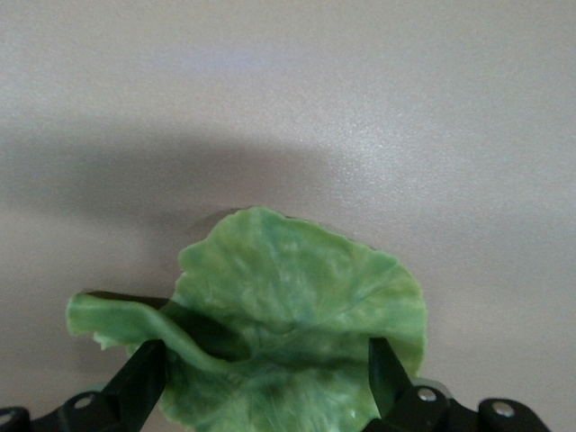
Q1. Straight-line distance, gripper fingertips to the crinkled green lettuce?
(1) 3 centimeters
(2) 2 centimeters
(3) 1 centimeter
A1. 1

